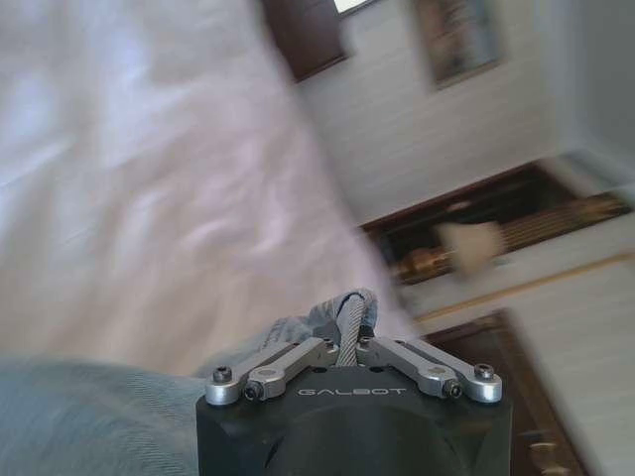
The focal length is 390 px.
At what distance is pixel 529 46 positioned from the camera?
10.268 feet

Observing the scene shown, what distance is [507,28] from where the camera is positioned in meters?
3.072

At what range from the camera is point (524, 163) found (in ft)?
11.937

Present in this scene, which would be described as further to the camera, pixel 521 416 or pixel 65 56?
pixel 521 416

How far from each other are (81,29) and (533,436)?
6.751ft

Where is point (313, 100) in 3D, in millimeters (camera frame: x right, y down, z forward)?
(-51, -1242, 3420)

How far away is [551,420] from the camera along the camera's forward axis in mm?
1715

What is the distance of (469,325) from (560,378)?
534 millimetres

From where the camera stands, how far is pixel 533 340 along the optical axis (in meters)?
2.124

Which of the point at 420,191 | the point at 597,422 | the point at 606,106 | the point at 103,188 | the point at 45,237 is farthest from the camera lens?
the point at 420,191

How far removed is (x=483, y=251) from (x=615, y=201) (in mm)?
1048

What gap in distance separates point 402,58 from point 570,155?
170.5cm

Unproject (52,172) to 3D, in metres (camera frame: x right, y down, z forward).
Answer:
(-0.237, -0.062, 0.345)

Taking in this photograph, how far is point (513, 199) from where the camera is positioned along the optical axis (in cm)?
364.0

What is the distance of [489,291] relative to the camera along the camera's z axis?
8.373ft

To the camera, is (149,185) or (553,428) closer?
(149,185)

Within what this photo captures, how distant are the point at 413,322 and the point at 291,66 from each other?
1.995 metres

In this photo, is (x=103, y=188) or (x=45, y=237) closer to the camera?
(x=45, y=237)

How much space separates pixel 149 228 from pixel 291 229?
455 mm

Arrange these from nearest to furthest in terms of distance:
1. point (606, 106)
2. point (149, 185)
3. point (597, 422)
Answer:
point (149, 185) → point (597, 422) → point (606, 106)

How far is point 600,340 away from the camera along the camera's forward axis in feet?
6.438

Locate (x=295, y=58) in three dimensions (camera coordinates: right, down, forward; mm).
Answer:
(-170, -1326, 2802)

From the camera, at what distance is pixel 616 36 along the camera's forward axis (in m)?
2.559
